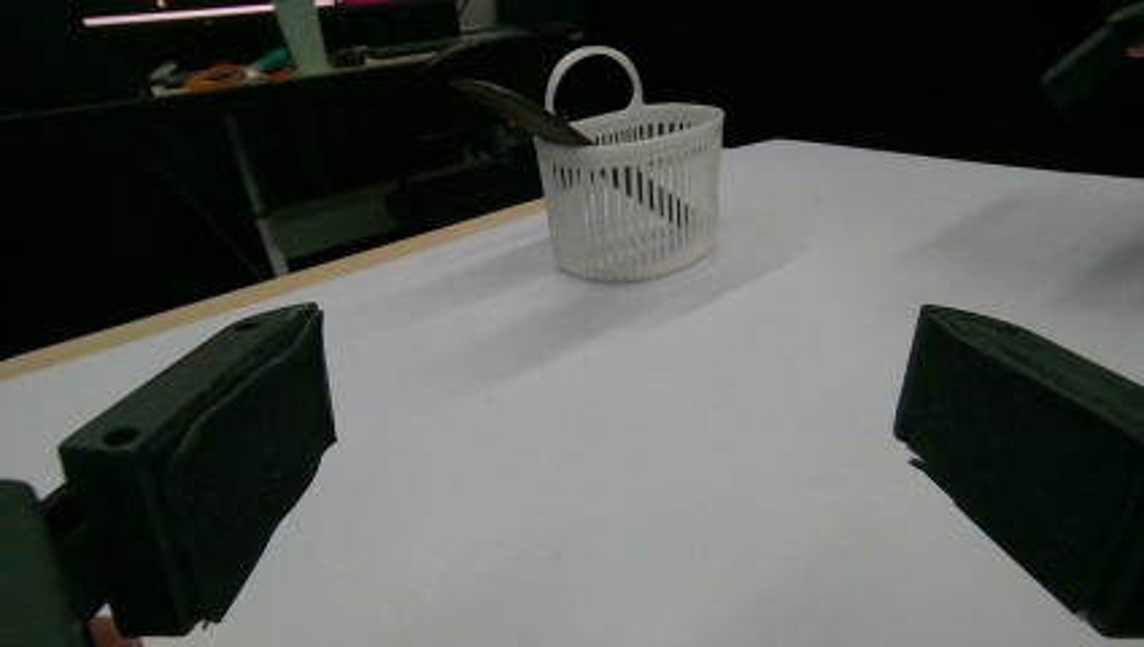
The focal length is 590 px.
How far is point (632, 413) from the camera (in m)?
0.279
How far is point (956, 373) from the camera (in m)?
0.082
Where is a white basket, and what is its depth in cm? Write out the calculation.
Pixel: (632, 184)
Edge pixels: (537, 159), (717, 170)
Size in the image = √((717 − 537)² + (170 − 159)²) = 180 px
Physical size ≈ 12.1 cm
Distance from the camera = focal length × physical size / size in the image = 590 × 12.1 / 180 = 39.7 cm
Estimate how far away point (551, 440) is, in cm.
26.7
